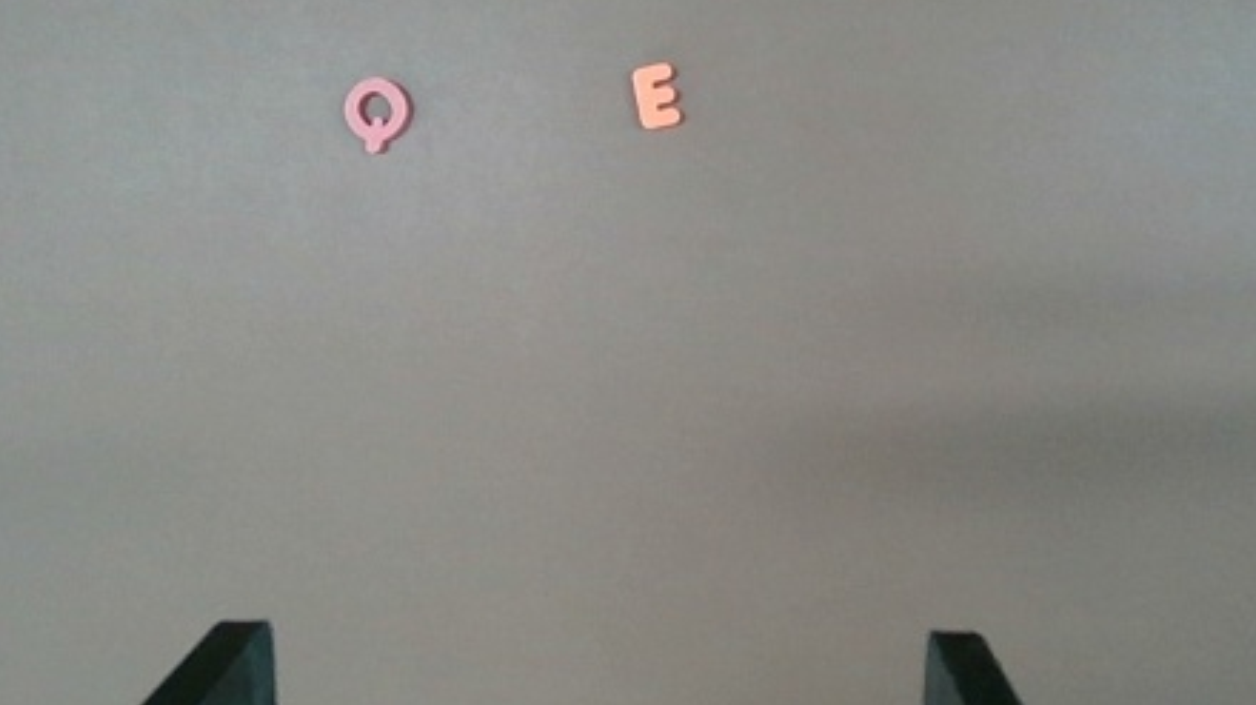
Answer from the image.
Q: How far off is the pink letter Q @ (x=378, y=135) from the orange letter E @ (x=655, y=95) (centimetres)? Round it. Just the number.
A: 15
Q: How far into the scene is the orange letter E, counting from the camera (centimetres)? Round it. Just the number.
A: 58
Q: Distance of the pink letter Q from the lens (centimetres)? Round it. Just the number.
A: 58
